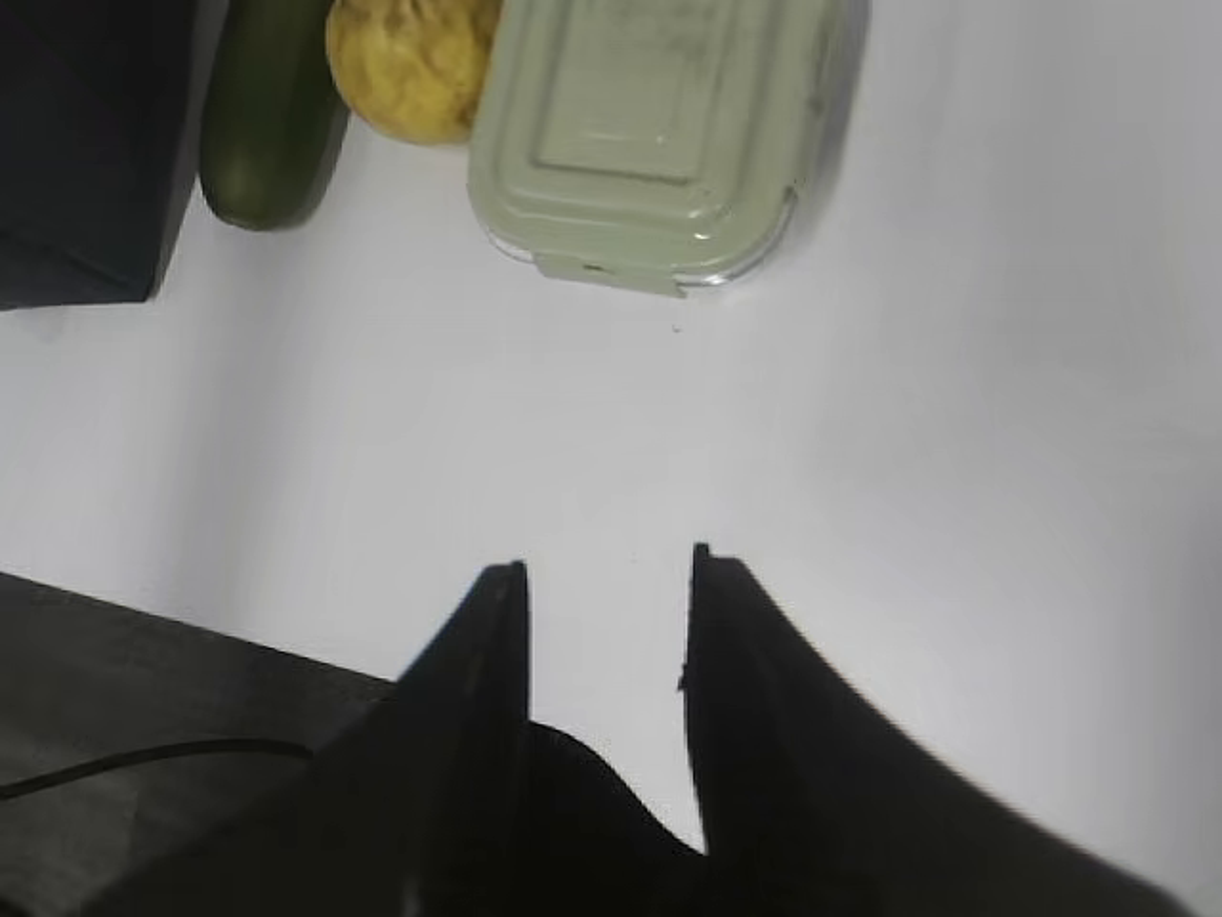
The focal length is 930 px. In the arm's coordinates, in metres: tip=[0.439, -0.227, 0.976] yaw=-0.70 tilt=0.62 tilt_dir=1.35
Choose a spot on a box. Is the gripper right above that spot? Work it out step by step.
Box: at (657, 128)
Going straight down, the gripper lands at: (778, 566)
Offset right in the image ≈ -0.025 m
Offset up in the image ≈ 0.127 m
Image right, in the arm's axes = (cos(yaw), sin(yaw)) = (cos(-0.70), sin(-0.70)) = (0.765, -0.644)
Image up, in the arm's axes = (-sin(yaw), cos(yaw)) = (0.644, 0.765)
Move = offset right × image right + offset up × image up = -0.025 × (0.765, -0.644) + 0.127 × (0.644, 0.765) = (0.063, 0.113) m
Goal = tip + move = (0.439, -0.227) + (0.063, 0.113) = (0.502, -0.114) m
Distance to move = √(0.063² + 0.113²) = 0.129 m
Lined up (within 0.02 m)? 0.129 ≥ 0.02, so no
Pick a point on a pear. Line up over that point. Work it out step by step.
Pear: at (405, 67)
Going straight down, the gripper lands at: (778, 566)
Offset right in the image ≈ -0.110 m
Offset up in the image ≈ 0.161 m
Image right, in the arm's axes = (cos(yaw), sin(yaw)) = (cos(-0.70), sin(-0.70)) = (0.765, -0.644)
Image up, in the arm's axes = (-sin(yaw), cos(yaw)) = (0.644, 0.765)
Move = offset right × image right + offset up × image up = -0.110 × (0.765, -0.644) + 0.161 × (0.644, 0.765) = (0.020, 0.194) m
Goal = tip + move = (0.439, -0.227) + (0.020, 0.194) = (0.459, -0.033) m
Distance to move = √(0.020² + 0.194²) = 0.195 m
Already lined up (within 0.02 m)? 0.195 ≥ 0.02, so no
